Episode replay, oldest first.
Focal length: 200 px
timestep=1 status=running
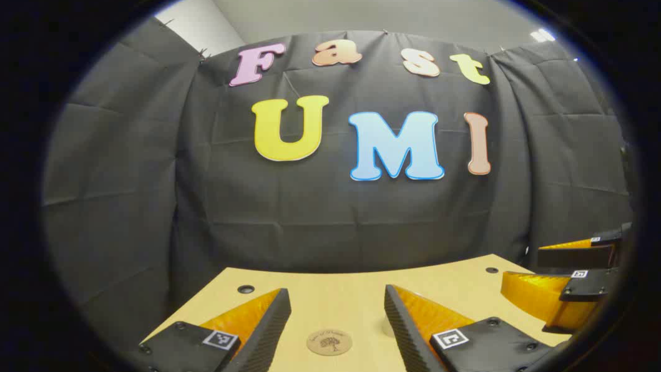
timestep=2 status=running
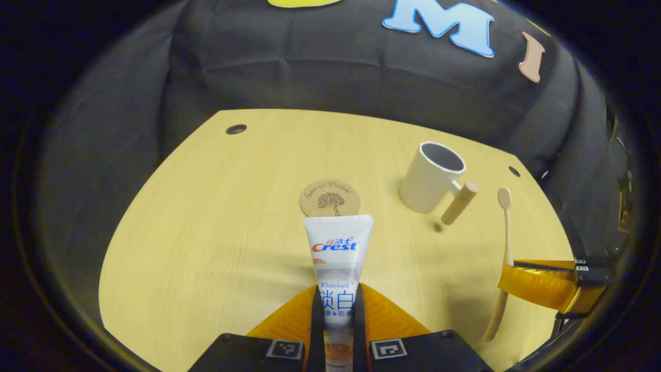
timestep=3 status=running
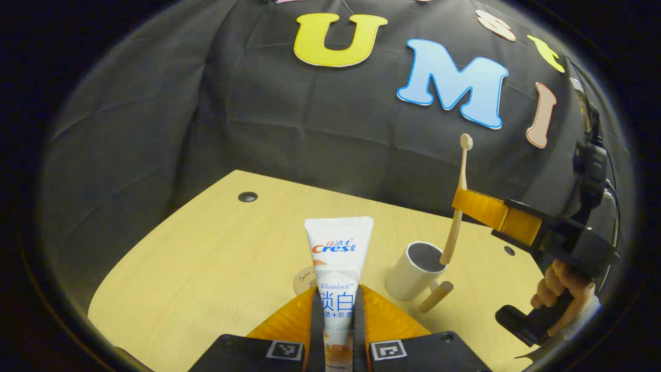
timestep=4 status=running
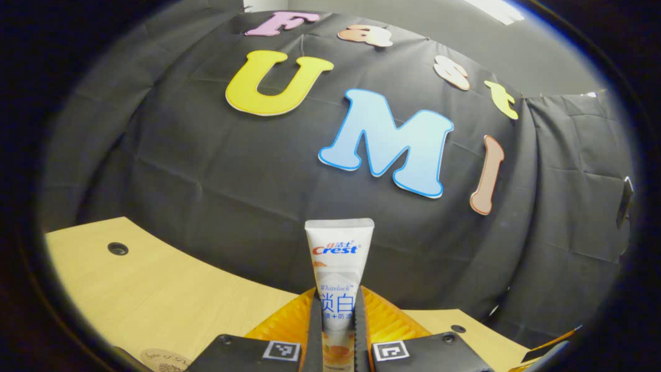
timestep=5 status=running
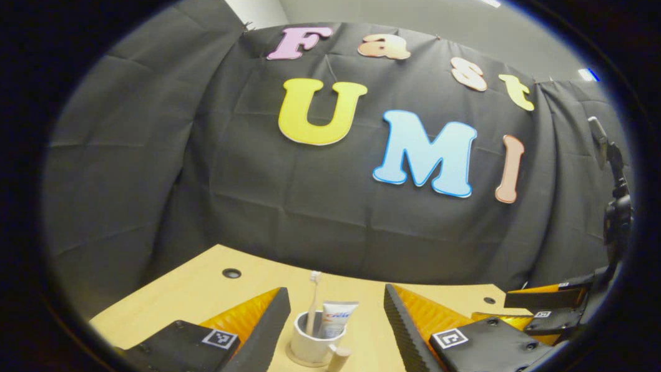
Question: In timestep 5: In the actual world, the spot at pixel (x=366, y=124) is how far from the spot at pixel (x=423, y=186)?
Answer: 36.9 centimeters.

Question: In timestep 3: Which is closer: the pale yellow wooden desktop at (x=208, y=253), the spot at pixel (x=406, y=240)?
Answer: The pale yellow wooden desktop at (x=208, y=253).

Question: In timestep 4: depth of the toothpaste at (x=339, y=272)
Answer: 10.1 centimeters.

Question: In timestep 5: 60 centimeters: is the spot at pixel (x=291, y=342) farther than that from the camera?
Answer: No.

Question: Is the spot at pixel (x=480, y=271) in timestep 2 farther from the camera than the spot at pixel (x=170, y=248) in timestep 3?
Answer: No.

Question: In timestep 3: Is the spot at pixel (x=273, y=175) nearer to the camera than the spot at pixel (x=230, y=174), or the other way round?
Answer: The spot at pixel (x=230, y=174).

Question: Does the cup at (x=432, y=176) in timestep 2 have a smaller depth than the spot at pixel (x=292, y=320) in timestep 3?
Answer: No.

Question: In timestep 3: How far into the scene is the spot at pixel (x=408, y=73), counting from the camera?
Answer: 58.3 centimeters.

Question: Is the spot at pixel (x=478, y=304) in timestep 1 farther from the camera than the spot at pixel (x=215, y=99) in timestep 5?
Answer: No.

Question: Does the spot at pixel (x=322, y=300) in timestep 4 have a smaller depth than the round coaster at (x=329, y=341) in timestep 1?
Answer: Yes.

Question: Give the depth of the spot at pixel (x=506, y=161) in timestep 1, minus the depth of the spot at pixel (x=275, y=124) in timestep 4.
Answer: 16.5 centimeters.

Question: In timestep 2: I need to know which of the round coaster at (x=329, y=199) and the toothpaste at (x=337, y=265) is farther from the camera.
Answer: The round coaster.

